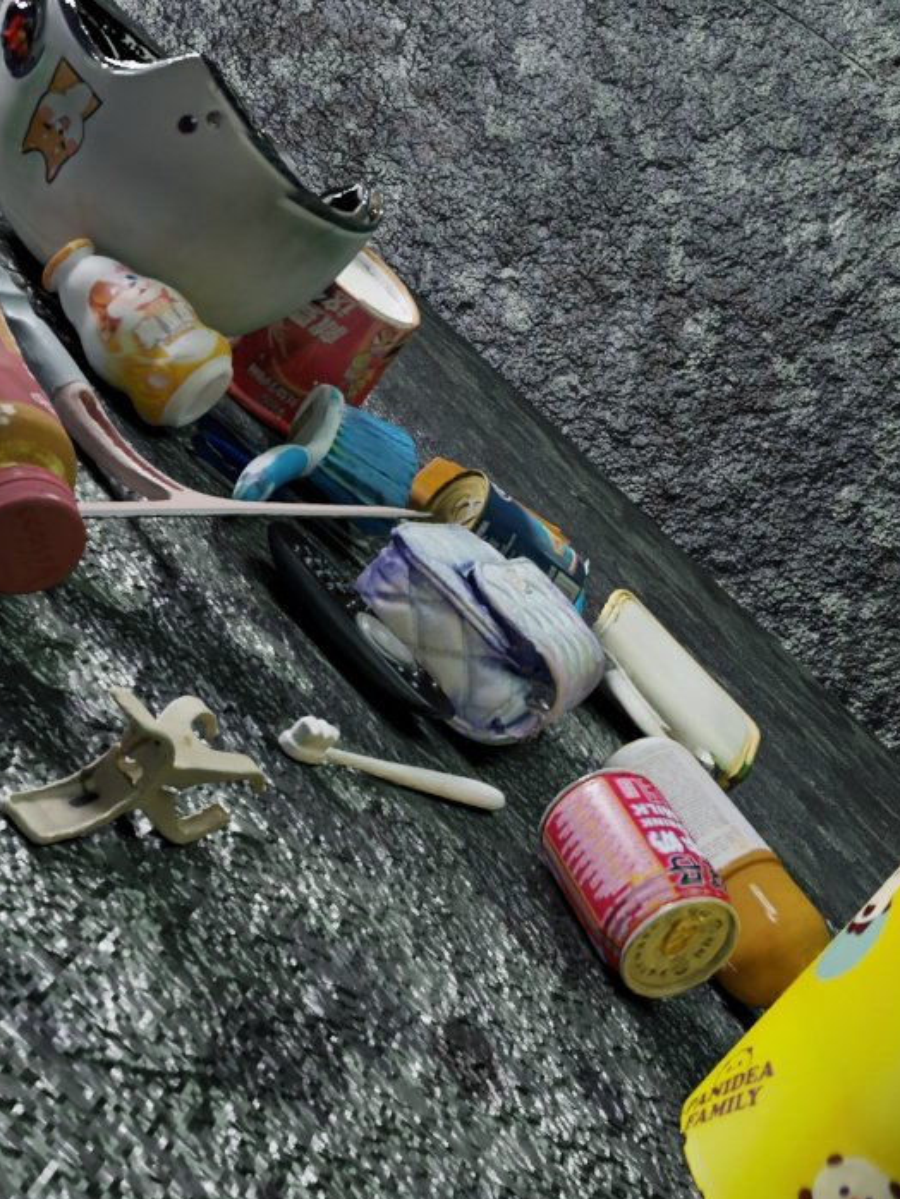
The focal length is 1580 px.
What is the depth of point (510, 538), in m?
1.085
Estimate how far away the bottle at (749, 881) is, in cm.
85.7
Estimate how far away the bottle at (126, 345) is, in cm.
85.1
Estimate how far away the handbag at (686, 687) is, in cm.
118.0
